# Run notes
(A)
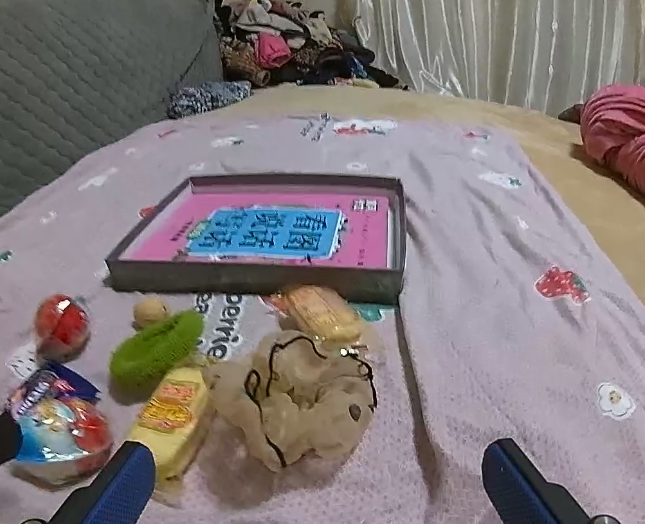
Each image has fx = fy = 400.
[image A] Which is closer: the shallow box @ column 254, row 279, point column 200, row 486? Point column 200, row 486
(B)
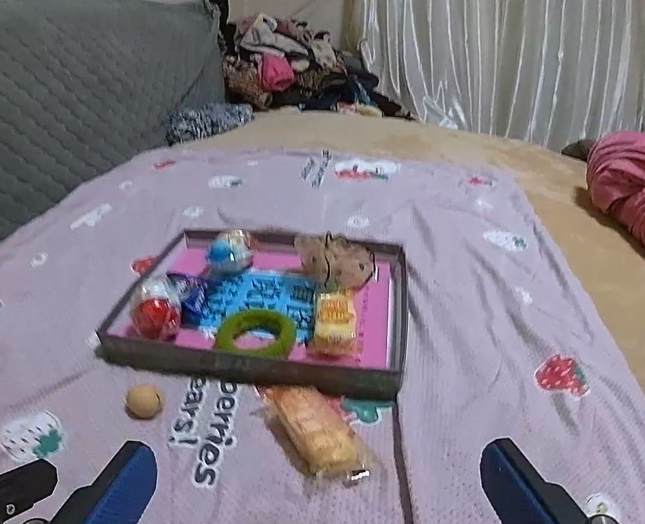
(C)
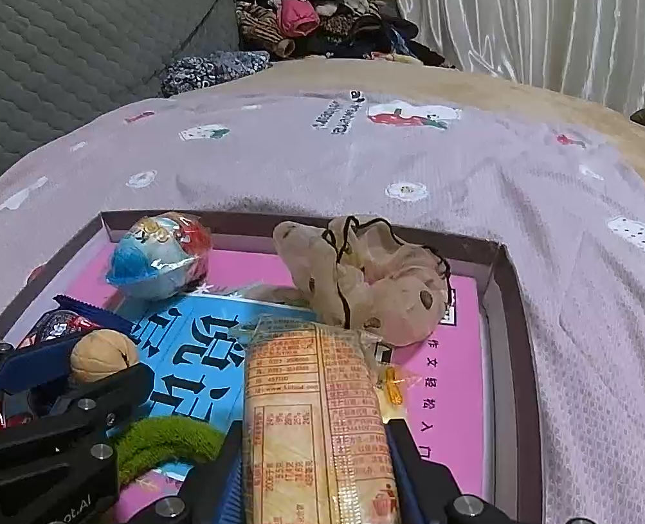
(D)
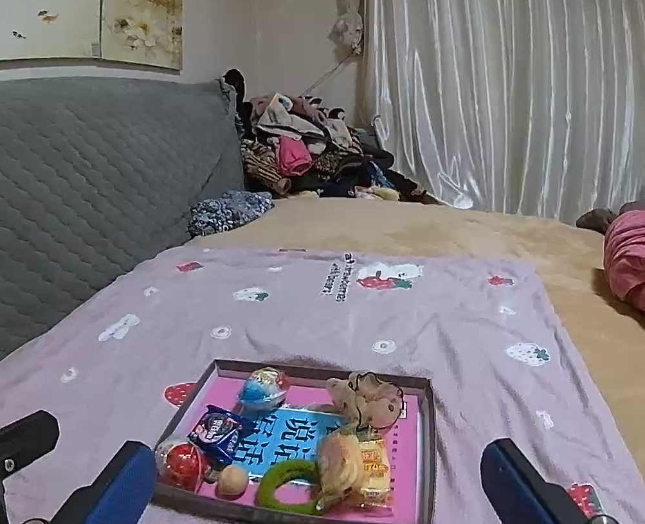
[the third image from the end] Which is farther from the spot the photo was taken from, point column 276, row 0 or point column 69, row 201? Point column 276, row 0
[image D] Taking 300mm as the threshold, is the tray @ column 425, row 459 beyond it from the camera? Yes
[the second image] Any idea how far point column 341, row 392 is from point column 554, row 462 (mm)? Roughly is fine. 194mm
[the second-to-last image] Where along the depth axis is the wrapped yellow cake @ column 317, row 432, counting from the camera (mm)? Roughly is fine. 93mm
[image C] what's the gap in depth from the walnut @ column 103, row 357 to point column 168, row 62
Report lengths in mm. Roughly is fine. 878mm
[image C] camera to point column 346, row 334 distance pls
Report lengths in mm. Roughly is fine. 128mm
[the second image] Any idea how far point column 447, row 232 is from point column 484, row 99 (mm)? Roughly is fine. 2213mm
